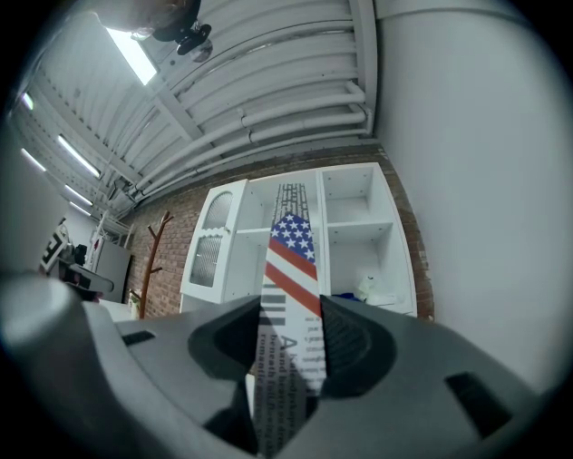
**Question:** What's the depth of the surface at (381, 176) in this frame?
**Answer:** Approximately 51.3 cm.

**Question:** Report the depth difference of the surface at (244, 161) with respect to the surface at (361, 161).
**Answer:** Approximately 44.1 cm.

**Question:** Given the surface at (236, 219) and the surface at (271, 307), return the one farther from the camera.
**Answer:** The surface at (236, 219).

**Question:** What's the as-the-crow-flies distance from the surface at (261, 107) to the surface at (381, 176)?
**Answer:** Approximately 136.1 cm.

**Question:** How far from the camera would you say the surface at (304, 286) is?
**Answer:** Approximately 8.8 cm.

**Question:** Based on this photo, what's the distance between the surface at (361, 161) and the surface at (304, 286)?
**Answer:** Approximately 124.0 cm.

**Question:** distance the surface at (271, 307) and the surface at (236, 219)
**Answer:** Approximately 60.5 cm.

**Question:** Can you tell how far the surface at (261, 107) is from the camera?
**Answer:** Approximately 111.8 cm.

